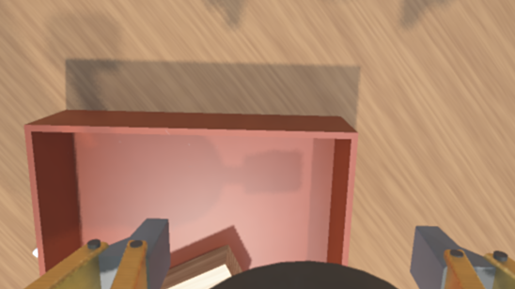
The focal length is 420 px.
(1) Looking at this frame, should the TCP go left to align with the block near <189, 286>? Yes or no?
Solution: Yes.
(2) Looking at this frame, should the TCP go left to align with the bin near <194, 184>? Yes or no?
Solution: Yes.
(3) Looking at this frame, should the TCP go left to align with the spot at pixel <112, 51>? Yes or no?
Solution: Yes.
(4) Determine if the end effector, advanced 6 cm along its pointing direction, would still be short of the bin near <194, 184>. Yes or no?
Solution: Yes.
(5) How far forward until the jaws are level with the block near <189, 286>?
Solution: 11.4 cm.
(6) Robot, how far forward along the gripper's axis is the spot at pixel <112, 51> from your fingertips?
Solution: 15.3 cm.
